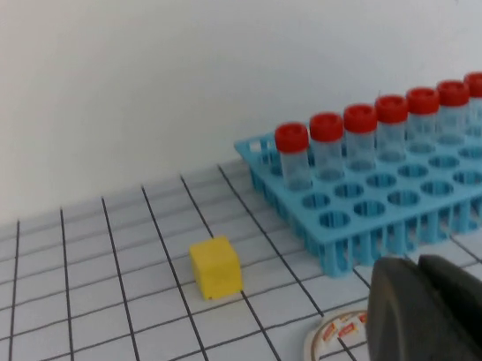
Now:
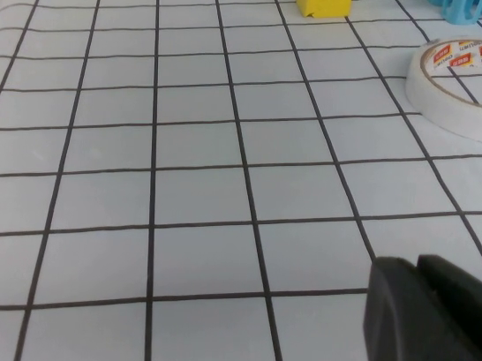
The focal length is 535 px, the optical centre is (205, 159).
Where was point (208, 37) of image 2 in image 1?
[121, 351]
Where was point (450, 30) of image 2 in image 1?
[332, 288]
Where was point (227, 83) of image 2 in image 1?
out of view
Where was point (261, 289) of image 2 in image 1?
out of view
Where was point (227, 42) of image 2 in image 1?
[139, 355]
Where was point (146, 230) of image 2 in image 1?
out of view
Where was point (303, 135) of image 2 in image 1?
out of view
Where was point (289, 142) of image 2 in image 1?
out of view
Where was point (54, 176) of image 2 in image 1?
out of view
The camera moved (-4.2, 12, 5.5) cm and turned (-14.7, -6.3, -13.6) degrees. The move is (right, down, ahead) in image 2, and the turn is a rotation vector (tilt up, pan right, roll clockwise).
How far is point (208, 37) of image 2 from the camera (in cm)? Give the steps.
In image 1: (121, 351)
Lens distortion: small
Without the rotation = (121, 351) rotated by (14.7, 6.3, 13.6) degrees = (159, 189)
Shift in y = 189 - 37 = 152 px
Pixels from centre = 189 - 159 = 30 px
Depth = (focal length * move down - pixels from centre * move ahead) / shift = (535 * 12 - 30 * 5.5) / 152 = (6420 - 165) / 152 = 6255 / 152 = 41.2 cm
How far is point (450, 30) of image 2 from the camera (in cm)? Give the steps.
In image 1: (332, 288)
Lens distortion: small
Without the rotation = (332, 288) rotated by (14.7, 6.3, 13.6) degrees = (372, 184)
Shift in y = 184 - 30 = 154 px
Pixels from centre = 184 - 159 = 25 px
Depth = (focal length * move down - pixels from centre * move ahead) / shift = (535 * 12 - 25 * 5.5) / 154 = (6420 - 137.5) / 154 = 6282.5 / 154 = 40.8 cm
